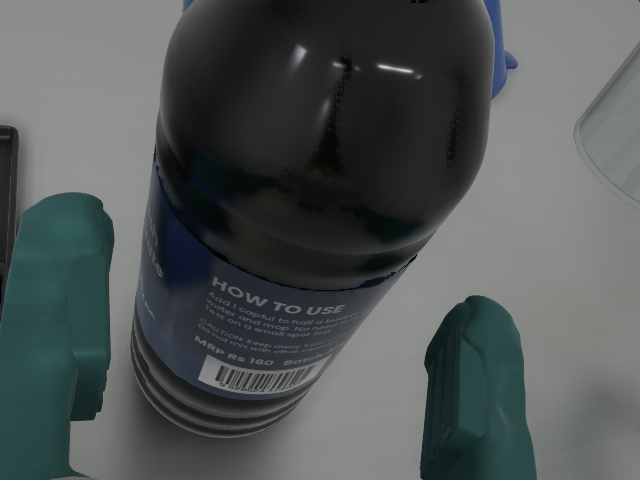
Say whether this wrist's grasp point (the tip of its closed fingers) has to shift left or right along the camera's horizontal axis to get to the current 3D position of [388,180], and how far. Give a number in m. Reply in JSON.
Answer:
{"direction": "right", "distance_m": 0.019}

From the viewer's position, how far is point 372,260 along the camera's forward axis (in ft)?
0.342

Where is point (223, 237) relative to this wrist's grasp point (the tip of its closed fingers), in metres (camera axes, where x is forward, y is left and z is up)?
(-0.022, 0.010, 0.011)

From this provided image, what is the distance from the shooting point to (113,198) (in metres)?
0.231

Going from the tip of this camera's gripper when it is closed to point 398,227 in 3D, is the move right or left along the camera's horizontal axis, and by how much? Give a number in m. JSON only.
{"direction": "right", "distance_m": 0.022}

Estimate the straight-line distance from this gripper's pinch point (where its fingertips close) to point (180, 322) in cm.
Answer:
2.8

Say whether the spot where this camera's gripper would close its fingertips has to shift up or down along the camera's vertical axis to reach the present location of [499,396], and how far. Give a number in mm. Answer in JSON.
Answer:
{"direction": "down", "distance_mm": 19}

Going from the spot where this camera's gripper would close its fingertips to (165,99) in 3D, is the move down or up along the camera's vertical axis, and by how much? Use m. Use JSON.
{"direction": "up", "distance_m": 0.035}

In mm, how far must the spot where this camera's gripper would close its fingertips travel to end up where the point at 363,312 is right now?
20

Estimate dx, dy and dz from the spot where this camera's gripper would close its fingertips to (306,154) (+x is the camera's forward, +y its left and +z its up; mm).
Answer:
(-38, -6, 23)

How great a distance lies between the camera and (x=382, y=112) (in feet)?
0.269

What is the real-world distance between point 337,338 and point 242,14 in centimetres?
7.9

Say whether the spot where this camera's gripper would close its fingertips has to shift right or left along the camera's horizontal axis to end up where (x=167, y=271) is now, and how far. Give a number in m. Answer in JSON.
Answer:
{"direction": "left", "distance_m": 0.026}

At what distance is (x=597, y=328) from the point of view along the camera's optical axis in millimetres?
278

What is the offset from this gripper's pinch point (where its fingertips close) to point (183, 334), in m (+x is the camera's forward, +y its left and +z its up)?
(0.011, 0.025, -0.013)

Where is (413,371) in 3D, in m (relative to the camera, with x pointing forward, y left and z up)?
(0.227, -0.039, -0.055)

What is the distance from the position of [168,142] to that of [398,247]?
48mm

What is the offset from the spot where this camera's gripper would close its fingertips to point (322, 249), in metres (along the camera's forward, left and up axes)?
(-0.026, -0.009, 0.009)

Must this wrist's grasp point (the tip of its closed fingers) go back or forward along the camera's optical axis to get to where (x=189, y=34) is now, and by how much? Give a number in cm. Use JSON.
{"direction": "back", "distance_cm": 3.0}

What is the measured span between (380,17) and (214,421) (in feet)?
0.423
